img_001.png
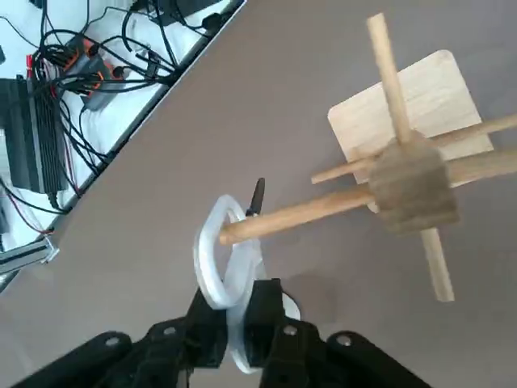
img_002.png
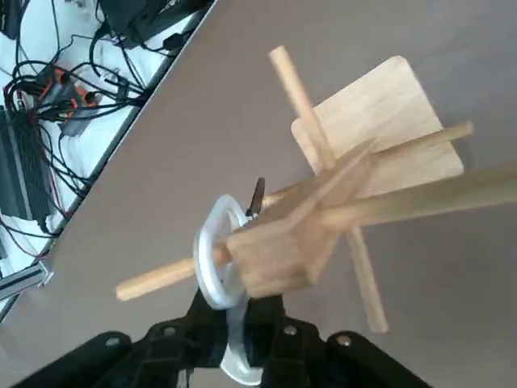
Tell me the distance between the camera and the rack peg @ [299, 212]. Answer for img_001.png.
about 14.6cm
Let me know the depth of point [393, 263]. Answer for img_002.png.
about 42.4cm
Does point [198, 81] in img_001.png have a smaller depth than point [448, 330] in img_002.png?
no
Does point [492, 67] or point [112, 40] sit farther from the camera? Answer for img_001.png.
point [112, 40]
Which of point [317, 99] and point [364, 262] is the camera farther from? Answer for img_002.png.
point [317, 99]
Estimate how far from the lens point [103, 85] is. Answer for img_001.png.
about 57.6cm
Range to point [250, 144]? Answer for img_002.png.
about 47.0cm
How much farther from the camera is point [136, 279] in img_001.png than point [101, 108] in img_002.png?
15.0cm
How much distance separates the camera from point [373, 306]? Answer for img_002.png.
about 19.1cm
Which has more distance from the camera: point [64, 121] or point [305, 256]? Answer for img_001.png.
point [64, 121]
